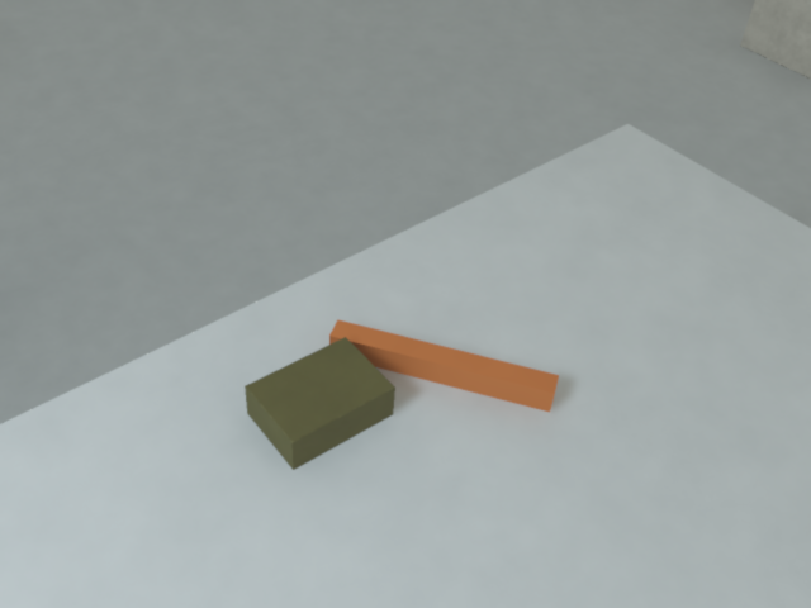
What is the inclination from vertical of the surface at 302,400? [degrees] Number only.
90

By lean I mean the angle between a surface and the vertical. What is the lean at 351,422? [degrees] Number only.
0

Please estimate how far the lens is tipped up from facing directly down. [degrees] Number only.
47

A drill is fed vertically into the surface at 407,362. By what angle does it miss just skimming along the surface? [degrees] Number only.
1

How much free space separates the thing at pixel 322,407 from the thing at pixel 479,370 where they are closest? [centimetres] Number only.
0.6

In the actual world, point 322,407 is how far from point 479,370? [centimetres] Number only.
14.2

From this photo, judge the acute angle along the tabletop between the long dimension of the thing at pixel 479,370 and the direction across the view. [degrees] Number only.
17

